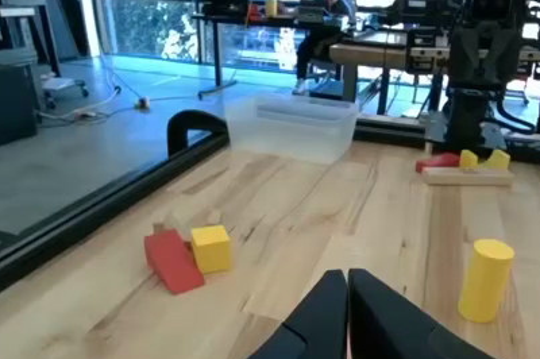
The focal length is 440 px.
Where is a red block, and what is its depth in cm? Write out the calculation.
Position in the image: (168, 254)
Endpoints: (156, 273), (188, 251)
Span in the image = √((188 - 156)² + (273 - 251)²) = 39 px
True span ≈ 3.3 cm
Distance from the camera = focal length · true span / span in the image = 440 · 3.3 / 39 = 37.2 cm
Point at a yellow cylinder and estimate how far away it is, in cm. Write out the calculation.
Position in the image: (485, 282)
Endpoints: (475, 322), (496, 241)
Span in the image = √((496 - 475)² + (322 - 241)²) = 84 px
True span ≈ 6.6 cm
Distance from the camera = focal length · true span / span in the image = 440 · 6.6 / 84 = 34.6 cm
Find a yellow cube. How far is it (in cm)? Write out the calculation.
Position in the image: (209, 238)
Endpoints: (208, 227), (214, 270)
Span in the image = √((214 - 208)² + (270 - 227)²) = 43 px
True span ≈ 3.8 cm
Distance from the camera = focal length · true span / span in the image = 440 · 3.8 / 43 = 38.9 cm
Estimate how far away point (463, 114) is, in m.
0.682
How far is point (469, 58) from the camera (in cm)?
49.3
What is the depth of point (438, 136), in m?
0.703
